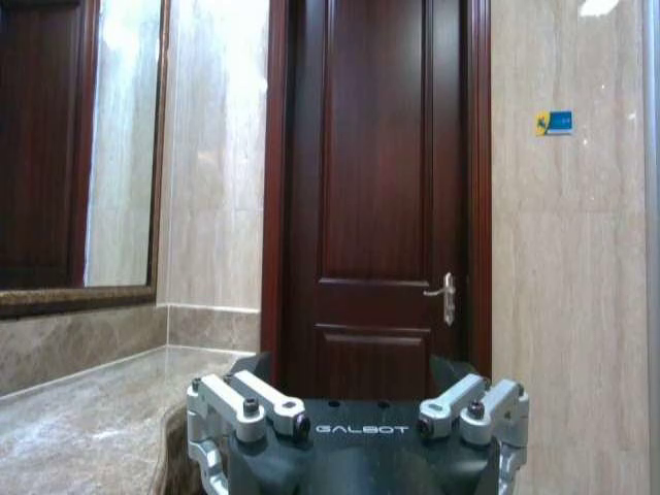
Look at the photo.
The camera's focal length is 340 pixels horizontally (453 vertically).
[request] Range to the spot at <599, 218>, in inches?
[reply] About 44.9 inches.
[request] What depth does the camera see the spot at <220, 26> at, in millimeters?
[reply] About 1333 millimeters.
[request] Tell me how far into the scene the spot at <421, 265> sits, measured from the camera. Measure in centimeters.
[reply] About 128.4 centimeters.
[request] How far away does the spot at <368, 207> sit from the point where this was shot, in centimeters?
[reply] About 132.0 centimeters.
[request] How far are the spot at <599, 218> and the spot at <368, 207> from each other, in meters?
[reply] About 0.796 meters.
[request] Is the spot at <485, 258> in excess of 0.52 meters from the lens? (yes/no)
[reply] Yes.
